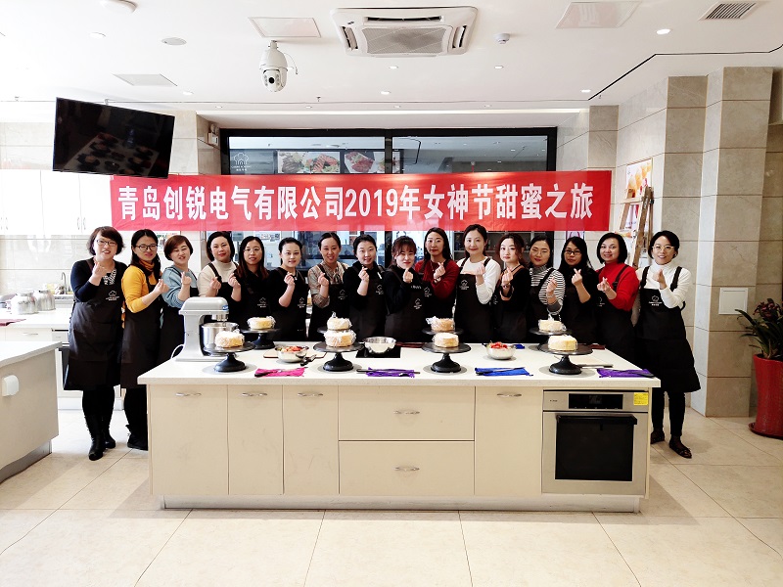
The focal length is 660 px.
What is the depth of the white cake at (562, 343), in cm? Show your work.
Edge pixels: (547, 343), (577, 343)
Actual size ≈ 17.9 cm
Size in pixels = 577 − 547 = 30 px
Depth = focal length × actual size ÷ size in pixels = 660 × 17.9 ÷ 30 = 393.8 cm
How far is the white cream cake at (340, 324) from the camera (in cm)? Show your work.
Edge pixels: (326, 324), (351, 324)
Actual size ≈ 17.8 cm
Size in pixels = 351 − 326 = 25 px
Depth = focal length × actual size ÷ size in pixels = 660 × 17.8 ÷ 25 = 469.9 cm
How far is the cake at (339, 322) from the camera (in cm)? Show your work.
Edge pixels: (326, 324), (351, 324)
Actual size ≈ 17.8 cm
Size in pixels = 351 − 326 = 25 px
Depth = focal length × actual size ÷ size in pixels = 660 × 17.8 ÷ 25 = 469.9 cm
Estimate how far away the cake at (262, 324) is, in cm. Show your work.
Edge pixels: (247, 324), (275, 322)
Actual size ≈ 20.1 cm
Size in pixels = √((275 − 247)² + (324 − 322)²) = 28 px
Depth = focal length × actual size ÷ size in pixels = 660 × 20.1 ÷ 28 = 473.8 cm
